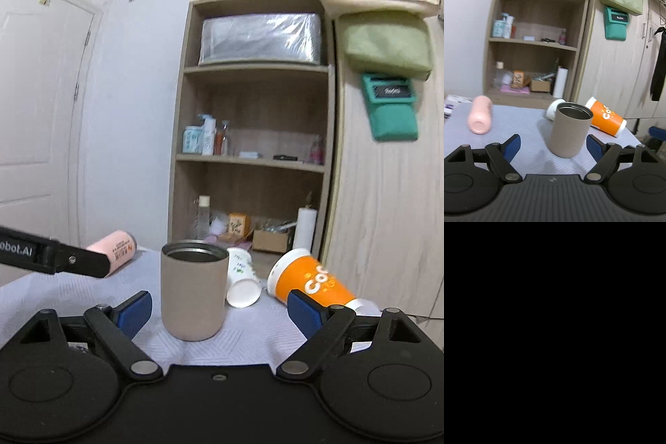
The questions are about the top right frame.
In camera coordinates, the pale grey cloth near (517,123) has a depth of 0.371 m.
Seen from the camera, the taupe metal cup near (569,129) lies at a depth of 0.252 m.
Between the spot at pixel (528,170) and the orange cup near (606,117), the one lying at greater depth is the orange cup near (606,117).
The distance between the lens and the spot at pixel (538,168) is 0.250 m.
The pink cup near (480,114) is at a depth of 0.278 m.
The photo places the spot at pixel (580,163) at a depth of 0.279 m.
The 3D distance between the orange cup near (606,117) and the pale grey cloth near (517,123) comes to 0.255 m.
